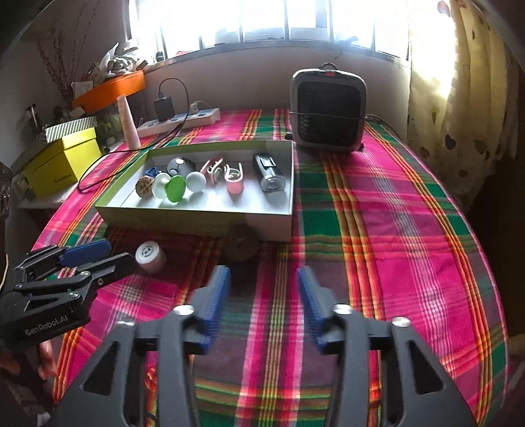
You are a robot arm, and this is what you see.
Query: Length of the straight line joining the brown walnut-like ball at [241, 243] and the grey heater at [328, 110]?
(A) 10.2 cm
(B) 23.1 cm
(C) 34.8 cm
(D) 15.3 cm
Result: B
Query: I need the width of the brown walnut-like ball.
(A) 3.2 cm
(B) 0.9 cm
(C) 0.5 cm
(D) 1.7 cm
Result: A
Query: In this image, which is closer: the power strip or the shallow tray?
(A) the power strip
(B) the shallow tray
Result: B
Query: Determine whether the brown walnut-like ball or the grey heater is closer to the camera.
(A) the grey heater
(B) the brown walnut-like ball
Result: B
